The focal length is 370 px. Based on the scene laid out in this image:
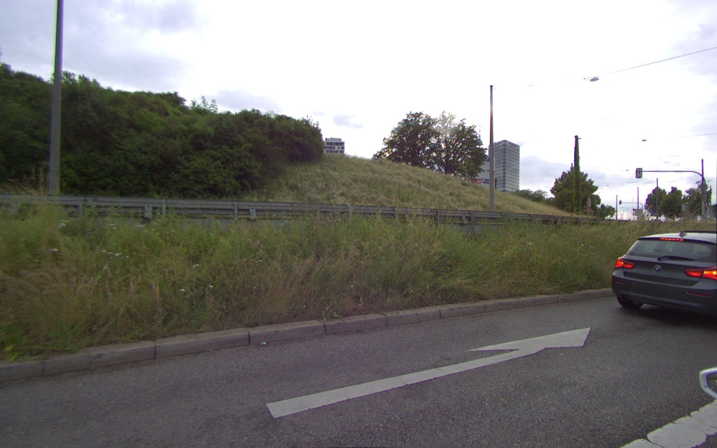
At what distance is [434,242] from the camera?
7560 millimetres

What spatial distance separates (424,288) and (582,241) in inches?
204

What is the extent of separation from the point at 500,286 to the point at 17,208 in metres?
8.75

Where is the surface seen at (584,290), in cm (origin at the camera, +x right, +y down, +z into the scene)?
(470, 130, 775)

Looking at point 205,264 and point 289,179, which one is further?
point 289,179

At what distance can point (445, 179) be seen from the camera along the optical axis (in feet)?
127

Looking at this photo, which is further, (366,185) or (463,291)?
(366,185)

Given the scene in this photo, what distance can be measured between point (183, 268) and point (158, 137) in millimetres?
18854

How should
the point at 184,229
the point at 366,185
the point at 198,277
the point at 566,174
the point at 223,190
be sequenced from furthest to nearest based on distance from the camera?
the point at 566,174 → the point at 366,185 → the point at 223,190 → the point at 184,229 → the point at 198,277

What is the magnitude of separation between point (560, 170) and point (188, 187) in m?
72.7

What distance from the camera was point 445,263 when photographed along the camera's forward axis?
7.59 meters

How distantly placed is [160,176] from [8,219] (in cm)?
1677

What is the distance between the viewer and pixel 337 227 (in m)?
7.48

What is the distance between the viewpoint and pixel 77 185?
19.0 m

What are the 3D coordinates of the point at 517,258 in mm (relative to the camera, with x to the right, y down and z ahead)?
(3432, 658, 8055)

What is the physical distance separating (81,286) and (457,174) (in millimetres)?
47509

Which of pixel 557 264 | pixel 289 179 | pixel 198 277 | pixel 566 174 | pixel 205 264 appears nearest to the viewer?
pixel 198 277

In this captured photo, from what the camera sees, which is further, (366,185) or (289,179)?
(366,185)

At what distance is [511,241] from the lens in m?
9.06

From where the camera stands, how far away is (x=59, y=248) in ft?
16.5

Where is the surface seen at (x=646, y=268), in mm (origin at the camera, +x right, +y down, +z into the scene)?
(4679, 657, 6027)

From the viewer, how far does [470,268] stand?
6950 mm

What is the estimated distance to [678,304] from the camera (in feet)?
18.8
